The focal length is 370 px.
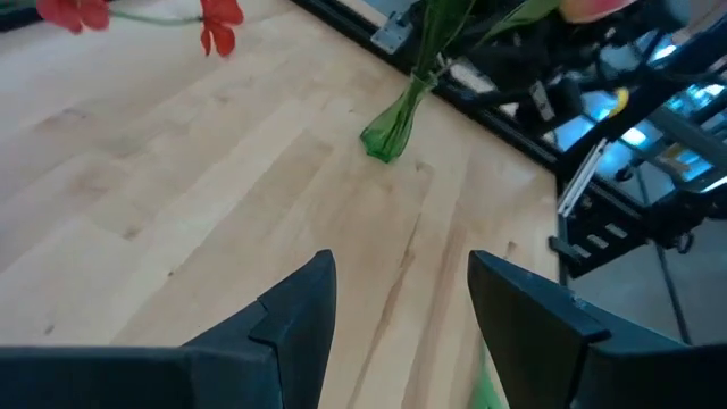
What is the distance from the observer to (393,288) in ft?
1.328

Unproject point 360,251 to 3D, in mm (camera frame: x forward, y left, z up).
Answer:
(415, 7, -49)

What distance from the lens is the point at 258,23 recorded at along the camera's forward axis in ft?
1.928

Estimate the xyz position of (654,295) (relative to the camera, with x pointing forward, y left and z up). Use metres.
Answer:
(2.335, -1.850, -0.563)

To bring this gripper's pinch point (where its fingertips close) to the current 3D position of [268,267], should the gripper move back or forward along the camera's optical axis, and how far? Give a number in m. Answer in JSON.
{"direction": "forward", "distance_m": 0.249}

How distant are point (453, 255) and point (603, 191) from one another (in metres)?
0.451

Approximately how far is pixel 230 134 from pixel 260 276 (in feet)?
0.600

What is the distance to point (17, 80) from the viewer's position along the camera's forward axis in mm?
358

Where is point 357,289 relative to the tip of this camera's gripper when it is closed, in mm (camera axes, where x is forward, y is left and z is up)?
(275, 20, -65)

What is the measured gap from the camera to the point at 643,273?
8.024 feet

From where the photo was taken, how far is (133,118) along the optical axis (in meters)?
0.389

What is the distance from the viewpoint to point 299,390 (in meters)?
0.072

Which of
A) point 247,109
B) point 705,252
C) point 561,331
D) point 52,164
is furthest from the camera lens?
point 705,252

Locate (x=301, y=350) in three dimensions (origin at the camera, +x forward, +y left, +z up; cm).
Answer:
(7.2, 1.3, -2.8)

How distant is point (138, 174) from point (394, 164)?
1.036 ft

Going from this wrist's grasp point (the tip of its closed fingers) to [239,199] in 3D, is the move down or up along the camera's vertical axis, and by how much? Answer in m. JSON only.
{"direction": "up", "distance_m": 0.028}

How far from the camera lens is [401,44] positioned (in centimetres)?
69.5

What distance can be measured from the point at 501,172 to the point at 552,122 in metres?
0.286

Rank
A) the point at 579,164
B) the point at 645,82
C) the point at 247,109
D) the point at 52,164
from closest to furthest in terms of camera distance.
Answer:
the point at 52,164, the point at 247,109, the point at 645,82, the point at 579,164

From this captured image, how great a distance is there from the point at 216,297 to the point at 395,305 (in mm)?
180

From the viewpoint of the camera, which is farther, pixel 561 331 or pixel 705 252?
pixel 705 252

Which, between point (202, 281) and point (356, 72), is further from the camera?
point (356, 72)

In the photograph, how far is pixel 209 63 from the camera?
1.599 feet

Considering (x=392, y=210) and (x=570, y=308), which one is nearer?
(x=570, y=308)

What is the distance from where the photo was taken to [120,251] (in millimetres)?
310

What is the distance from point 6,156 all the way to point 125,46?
200 millimetres

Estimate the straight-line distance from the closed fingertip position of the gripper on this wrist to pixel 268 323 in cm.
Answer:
5.2
